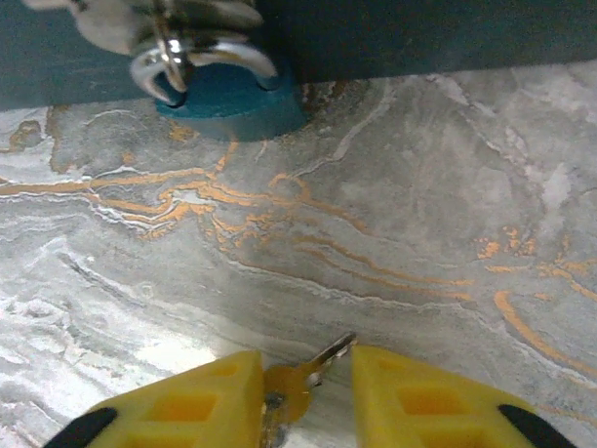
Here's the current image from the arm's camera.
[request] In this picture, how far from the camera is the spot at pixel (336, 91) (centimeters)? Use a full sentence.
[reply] The spot at pixel (336, 91) lies at roughly 8.7cm from the camera.
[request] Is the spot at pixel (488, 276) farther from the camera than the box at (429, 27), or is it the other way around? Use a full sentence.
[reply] Of the pair the spot at pixel (488, 276) and the box at (429, 27), the one farther out is the spot at pixel (488, 276).
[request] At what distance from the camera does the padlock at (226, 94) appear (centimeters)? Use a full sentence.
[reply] Along the camera's viewing axis, the padlock at (226, 94) is 6.5cm out.
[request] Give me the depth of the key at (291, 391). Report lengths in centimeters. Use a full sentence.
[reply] The key at (291, 391) lies at roughly 9.6cm from the camera.
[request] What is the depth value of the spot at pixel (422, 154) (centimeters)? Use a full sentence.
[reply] From the lens, the spot at pixel (422, 154) is about 8.7cm away.
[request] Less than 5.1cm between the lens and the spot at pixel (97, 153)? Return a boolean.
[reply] false
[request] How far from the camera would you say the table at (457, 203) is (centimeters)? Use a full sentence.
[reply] In camera coordinates, the table at (457, 203) has a depth of 8.7cm.
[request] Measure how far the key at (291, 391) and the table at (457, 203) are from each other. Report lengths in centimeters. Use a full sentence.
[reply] The key at (291, 391) and the table at (457, 203) sit about 6.1cm from each other.
